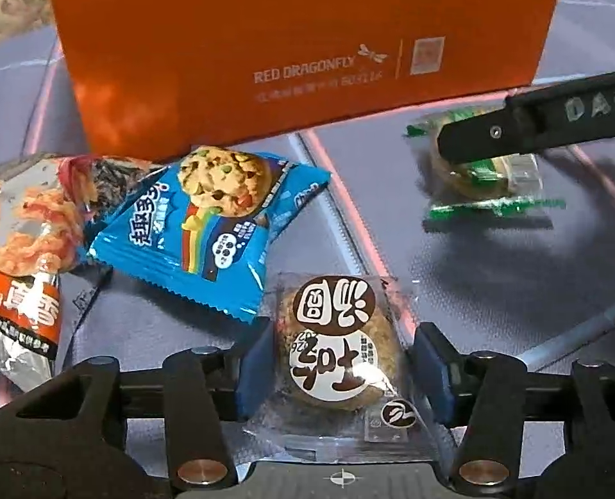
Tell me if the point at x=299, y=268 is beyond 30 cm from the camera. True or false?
false

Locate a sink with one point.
There isn't a sink in this view.

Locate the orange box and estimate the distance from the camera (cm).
x=312, y=38, 21.3 cm

